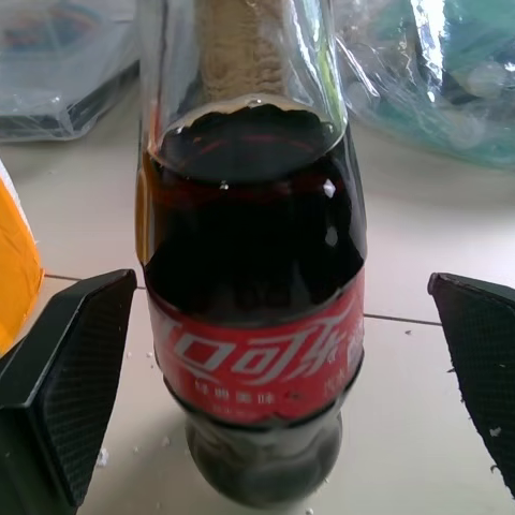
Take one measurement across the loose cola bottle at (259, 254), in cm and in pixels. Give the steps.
Real size ≈ 4.5 cm
Endpoints: (137, 254), (366, 254)
Apparent size = 366 - 137 = 229 px
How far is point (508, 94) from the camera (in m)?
0.222
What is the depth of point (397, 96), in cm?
24.7
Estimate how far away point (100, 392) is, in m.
0.077
